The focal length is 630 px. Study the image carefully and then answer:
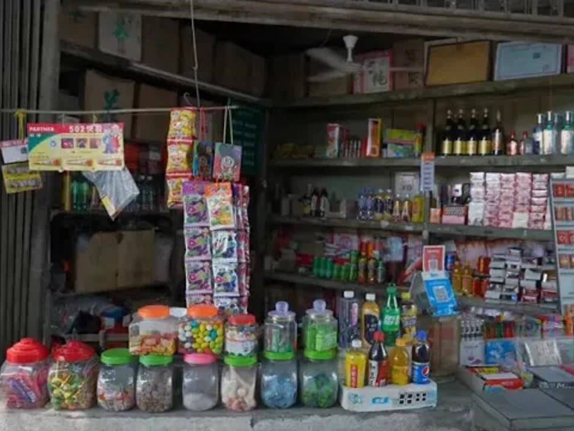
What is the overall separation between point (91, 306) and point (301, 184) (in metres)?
2.62

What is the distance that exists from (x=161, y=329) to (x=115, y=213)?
0.65 metres

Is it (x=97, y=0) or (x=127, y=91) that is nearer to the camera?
(x=97, y=0)

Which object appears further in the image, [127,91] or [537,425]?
[127,91]

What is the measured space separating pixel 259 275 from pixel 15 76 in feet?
11.3

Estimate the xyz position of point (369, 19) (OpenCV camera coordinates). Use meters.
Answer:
(0.41, -0.98, 3.16)

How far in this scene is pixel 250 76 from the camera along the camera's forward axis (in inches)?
230

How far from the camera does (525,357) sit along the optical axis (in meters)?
3.04

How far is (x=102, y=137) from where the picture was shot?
2.86 meters

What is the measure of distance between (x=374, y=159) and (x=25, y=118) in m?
2.97

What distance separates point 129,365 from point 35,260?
77cm

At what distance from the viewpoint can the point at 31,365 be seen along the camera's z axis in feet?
8.52

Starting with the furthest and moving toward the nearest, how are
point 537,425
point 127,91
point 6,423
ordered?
point 127,91, point 6,423, point 537,425

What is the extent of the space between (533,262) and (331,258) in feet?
5.99

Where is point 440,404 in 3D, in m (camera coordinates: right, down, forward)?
(0.65, 0.81, 2.70)

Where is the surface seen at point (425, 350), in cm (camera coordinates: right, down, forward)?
(60, 58, 273)

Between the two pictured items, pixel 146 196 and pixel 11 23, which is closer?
pixel 11 23

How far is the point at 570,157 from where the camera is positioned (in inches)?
163

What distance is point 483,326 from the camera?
10.4ft

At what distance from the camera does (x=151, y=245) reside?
473 cm

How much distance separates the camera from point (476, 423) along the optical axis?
2421 millimetres

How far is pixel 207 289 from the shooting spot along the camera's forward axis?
3.01 meters

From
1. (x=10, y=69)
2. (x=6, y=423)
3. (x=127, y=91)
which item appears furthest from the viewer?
(x=127, y=91)
